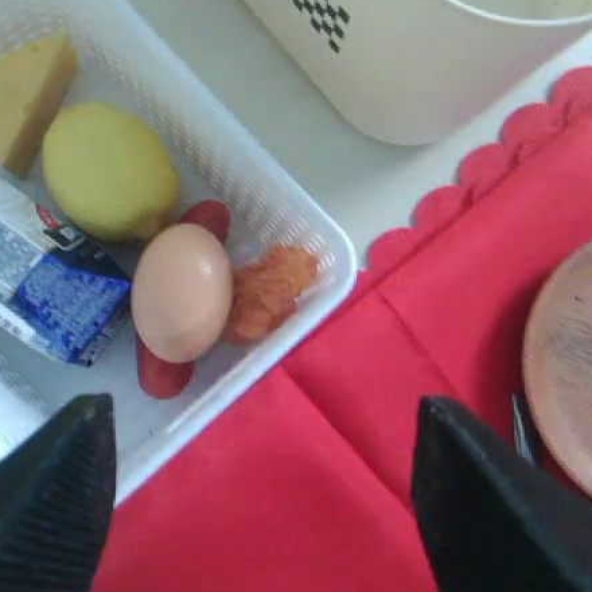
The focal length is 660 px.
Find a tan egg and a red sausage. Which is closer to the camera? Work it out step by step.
Tan egg: at (183, 276), depth ≈ 26.1 cm
Red sausage: at (163, 380), depth ≈ 29.3 cm
Compare the depths: 26.1 < 29.3
Closer to the camera: tan egg
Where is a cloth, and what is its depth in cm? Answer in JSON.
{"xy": [280, 517], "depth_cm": 30.8}
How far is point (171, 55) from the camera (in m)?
0.260
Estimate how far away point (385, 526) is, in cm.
31.1
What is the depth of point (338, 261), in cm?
25.2
